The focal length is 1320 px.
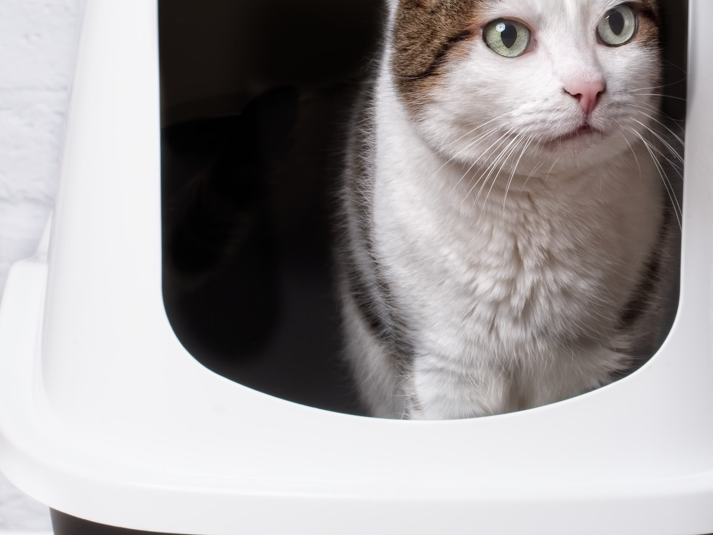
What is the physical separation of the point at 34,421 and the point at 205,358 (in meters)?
0.10

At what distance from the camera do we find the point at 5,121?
126 cm

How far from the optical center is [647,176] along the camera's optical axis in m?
0.81

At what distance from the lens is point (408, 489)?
0.72 meters

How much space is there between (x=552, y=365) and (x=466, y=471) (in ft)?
0.39

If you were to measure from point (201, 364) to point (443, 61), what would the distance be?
22cm

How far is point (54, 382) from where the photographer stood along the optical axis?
2.66 feet

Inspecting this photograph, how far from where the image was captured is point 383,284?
0.85m

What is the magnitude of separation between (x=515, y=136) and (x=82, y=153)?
0.25 metres

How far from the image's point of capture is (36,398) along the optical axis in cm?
83

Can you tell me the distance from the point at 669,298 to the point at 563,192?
0.30 ft

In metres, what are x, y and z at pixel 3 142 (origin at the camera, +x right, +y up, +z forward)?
(-0.31, 0.11, 1.27)

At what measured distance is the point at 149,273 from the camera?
781 mm

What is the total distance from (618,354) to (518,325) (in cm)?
7

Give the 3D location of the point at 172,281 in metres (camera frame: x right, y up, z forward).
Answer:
(-0.10, -0.01, 0.80)

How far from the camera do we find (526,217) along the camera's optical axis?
80 centimetres

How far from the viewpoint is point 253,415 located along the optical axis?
749 mm

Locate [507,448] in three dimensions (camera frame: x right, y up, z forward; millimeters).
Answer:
(83, -98, 728)
